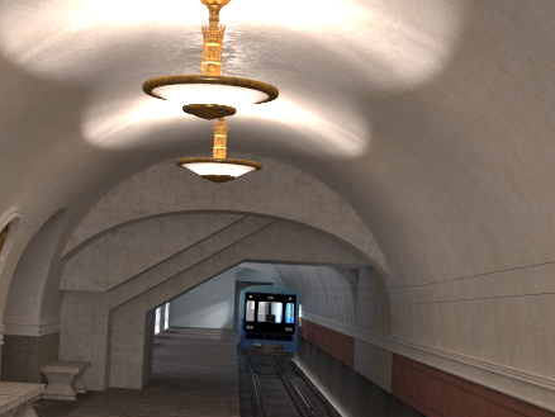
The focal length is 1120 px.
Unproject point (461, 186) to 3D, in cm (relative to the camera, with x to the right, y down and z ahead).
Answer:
(170, -20, 1062)

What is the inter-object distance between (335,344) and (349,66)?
19594 millimetres

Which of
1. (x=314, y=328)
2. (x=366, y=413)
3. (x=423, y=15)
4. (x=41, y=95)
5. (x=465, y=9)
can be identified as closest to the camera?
(x=465, y=9)

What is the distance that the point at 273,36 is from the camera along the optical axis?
9.57m

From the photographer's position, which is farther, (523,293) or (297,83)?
(297,83)

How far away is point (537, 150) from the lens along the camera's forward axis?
799 cm

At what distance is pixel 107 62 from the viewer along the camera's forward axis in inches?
395

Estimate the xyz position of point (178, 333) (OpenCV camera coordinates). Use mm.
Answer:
(-4061, 5107, 45661)

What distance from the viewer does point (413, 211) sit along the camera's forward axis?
1349 cm

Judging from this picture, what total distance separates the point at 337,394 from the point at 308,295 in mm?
10165

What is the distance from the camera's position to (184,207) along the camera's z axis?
1775 cm

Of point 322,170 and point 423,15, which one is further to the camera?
point 322,170

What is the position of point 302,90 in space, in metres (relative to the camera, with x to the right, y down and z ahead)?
(0.25, -1.21, 11.62)

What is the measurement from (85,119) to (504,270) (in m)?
4.68

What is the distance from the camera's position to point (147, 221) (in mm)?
18607

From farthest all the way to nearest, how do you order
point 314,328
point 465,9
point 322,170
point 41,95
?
point 314,328
point 322,170
point 41,95
point 465,9

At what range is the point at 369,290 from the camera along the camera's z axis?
72.6ft

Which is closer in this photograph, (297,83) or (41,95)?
(41,95)

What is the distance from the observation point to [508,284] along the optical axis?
10489 mm

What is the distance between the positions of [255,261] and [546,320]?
12.6 meters

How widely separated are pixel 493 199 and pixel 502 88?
231cm

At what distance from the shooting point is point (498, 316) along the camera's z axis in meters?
11.1

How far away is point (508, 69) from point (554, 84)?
48cm
